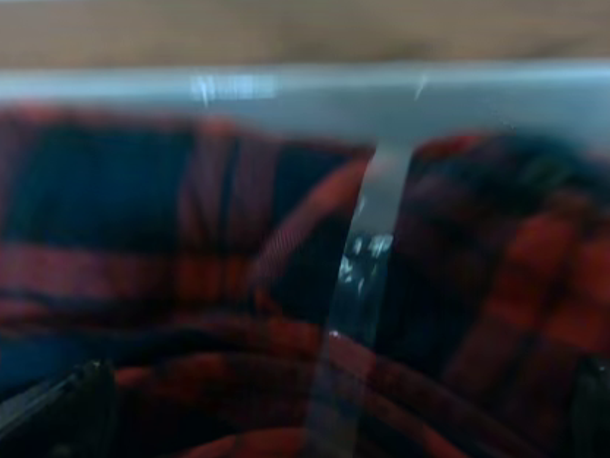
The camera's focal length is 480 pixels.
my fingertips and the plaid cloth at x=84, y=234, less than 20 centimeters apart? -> yes
